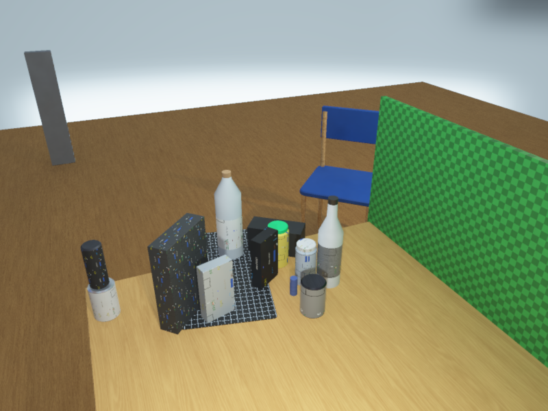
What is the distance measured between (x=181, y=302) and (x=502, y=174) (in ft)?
2.981

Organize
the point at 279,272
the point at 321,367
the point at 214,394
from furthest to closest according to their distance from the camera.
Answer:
1. the point at 279,272
2. the point at 321,367
3. the point at 214,394

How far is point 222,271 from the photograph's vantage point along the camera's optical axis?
49.06 inches

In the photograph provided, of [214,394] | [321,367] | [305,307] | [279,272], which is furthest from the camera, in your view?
[279,272]

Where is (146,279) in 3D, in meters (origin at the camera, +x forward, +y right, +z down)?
(1.468, -0.415, 0.241)

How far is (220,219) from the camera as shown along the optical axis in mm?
1495

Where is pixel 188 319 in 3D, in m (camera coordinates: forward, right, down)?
(1.285, -0.244, 0.324)

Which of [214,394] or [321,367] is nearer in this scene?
[214,394]

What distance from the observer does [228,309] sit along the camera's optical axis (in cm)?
131.7

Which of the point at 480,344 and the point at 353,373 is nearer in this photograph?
the point at 353,373

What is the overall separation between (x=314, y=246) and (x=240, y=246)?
0.305m

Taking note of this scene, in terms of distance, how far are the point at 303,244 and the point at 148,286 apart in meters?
0.510

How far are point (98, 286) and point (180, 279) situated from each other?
237 millimetres

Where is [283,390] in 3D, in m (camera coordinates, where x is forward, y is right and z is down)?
(1.084, 0.024, 0.444)

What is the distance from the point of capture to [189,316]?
1.290 metres

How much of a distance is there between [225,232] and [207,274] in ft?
1.026

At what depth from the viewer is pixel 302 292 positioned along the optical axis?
4.199 ft

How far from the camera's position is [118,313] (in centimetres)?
131.4

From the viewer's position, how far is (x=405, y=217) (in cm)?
157.3

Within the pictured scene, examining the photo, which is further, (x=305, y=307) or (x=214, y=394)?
(x=305, y=307)

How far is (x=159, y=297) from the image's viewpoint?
120.5cm

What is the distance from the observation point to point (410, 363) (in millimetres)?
1158

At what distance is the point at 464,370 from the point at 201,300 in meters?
0.708
